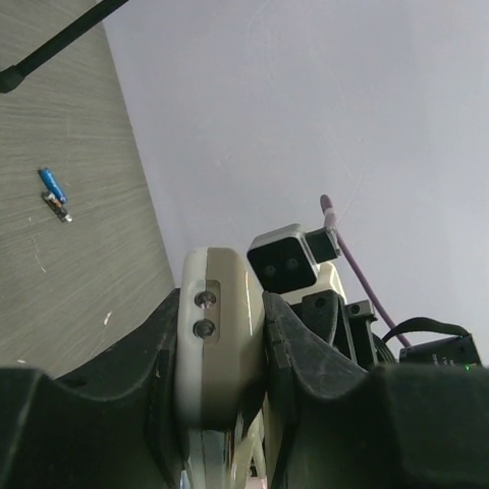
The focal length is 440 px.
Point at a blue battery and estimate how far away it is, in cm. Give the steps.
Pixel: (55, 188)
Edge pixels: (42, 168), (65, 203)
Apparent size = √((65 − 42)² + (203 − 168)²) = 42 px
Real size ≈ 4.4 cm
Distance from the camera = focal length × real size ÷ apparent size = 440 × 4.4 ÷ 42 = 46.1 cm
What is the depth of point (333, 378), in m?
0.076
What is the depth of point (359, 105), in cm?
75.6
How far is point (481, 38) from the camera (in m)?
0.714
